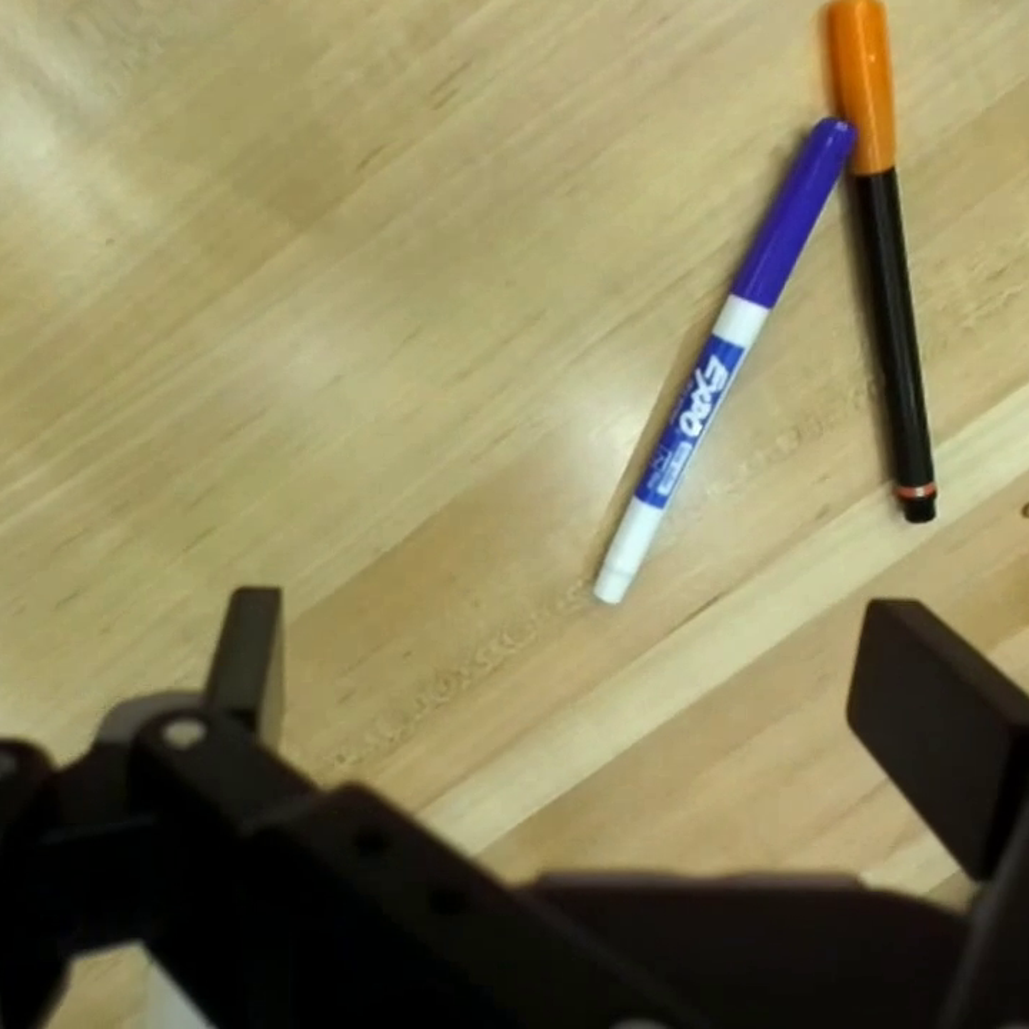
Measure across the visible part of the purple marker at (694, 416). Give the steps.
True size ≈ 13.6 cm
Edges: (605, 602), (839, 117)
Size in pixels = √((839 − 605)² + (602 − 117)²) = 538 px
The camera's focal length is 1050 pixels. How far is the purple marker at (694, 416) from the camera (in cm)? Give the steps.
Distance from the camera = focal length × true size / size in pixels = 1050 × 13.6 / 538 = 26.5 cm
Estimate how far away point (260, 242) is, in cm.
24.8
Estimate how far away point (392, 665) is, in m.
0.299
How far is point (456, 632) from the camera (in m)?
0.299
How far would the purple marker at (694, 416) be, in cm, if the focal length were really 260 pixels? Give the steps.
Distance from the camera = focal length × true size / size in pixels = 260 × 13.6 / 538 = 6.6 cm
